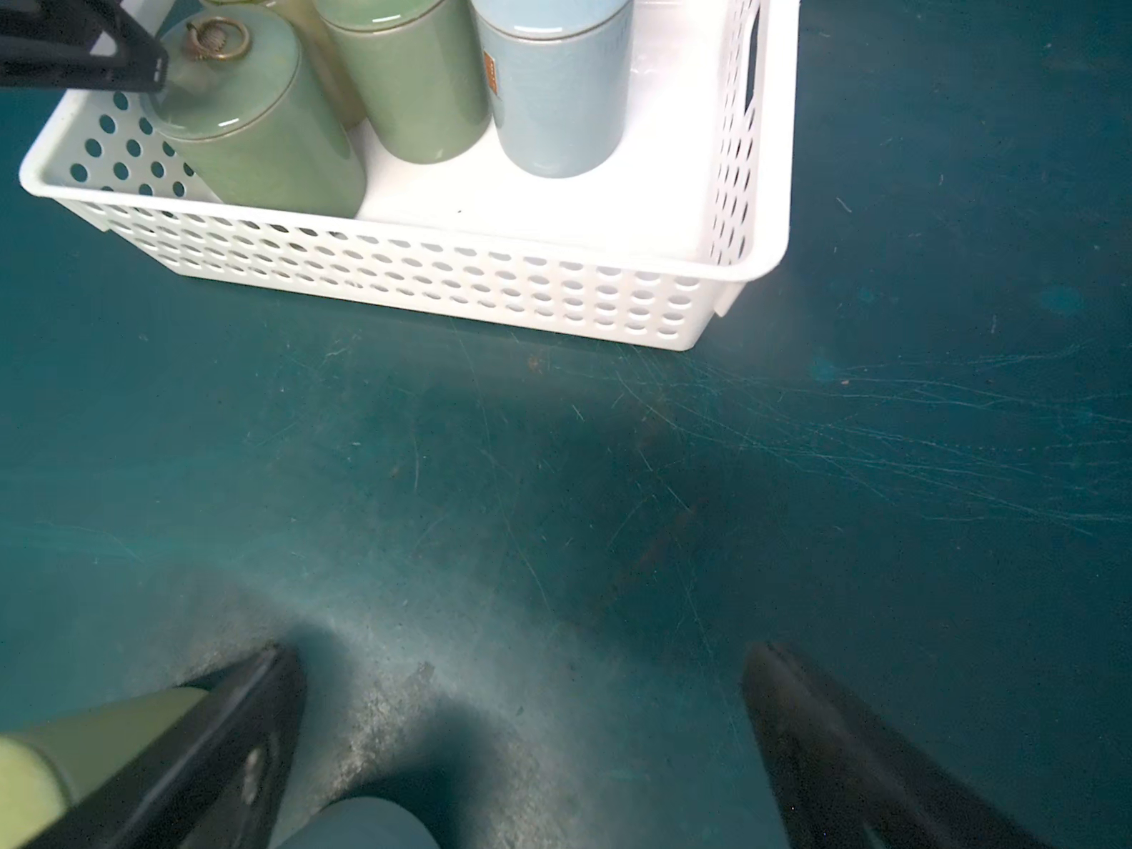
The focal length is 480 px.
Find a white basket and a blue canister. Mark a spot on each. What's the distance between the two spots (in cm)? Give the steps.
White basket: pixel (607, 281), depth ≈ 20.1 cm
Blue canister: pixel (559, 46), depth ≈ 21.9 cm
Offset across the image ≈ 10.6 cm
Depth offset = 21.9 - 20.1 = 1.8 cm
Total distance = √(offset across the image² + depth offset²) = √(10.6² + 1.8²) = 10.8 cm
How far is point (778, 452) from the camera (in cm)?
23.5
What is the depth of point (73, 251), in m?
0.322
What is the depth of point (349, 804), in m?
0.202
